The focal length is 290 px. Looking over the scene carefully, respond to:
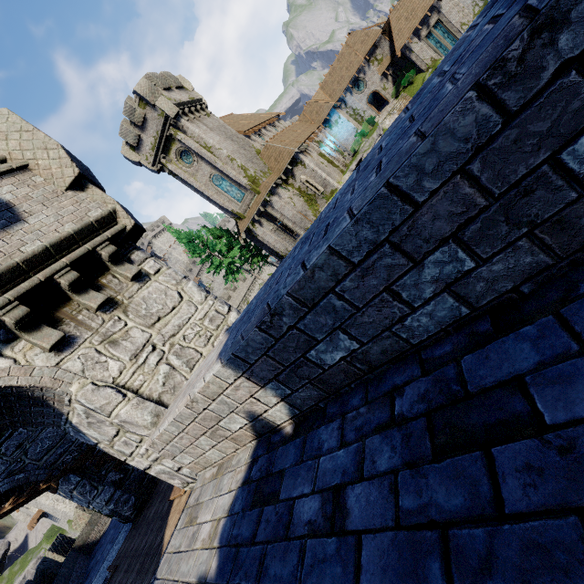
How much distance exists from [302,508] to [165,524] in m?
6.49

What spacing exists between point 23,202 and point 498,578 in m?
7.80

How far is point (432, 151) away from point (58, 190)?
7.42 m

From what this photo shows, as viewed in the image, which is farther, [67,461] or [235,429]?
[67,461]

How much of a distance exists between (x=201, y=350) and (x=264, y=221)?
87.6 ft

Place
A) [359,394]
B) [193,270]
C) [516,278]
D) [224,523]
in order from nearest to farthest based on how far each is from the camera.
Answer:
[516,278] < [359,394] < [224,523] < [193,270]

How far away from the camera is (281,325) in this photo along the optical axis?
222 cm

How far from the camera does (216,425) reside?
3.56 meters

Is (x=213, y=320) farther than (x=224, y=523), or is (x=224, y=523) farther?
(x=213, y=320)

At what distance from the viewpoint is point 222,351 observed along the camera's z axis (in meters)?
2.94

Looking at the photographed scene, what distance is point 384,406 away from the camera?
2055 mm

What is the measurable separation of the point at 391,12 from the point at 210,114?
24.1 metres

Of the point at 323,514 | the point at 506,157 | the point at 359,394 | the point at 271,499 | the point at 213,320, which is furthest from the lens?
the point at 213,320

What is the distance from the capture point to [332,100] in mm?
40688

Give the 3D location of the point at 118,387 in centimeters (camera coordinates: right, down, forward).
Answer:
(-289, 158, 485)

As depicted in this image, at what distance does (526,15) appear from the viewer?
40.3 inches

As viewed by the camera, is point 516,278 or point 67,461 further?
point 67,461

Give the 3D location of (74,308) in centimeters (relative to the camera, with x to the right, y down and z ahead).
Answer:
(-398, 31, 534)

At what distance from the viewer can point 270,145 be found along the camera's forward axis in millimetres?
30641

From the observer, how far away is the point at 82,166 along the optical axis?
6727 mm

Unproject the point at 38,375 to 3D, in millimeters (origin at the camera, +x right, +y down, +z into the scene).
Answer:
(-3845, 1268, 4434)

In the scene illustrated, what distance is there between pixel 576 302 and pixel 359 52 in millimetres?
47937

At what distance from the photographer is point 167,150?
95.8ft
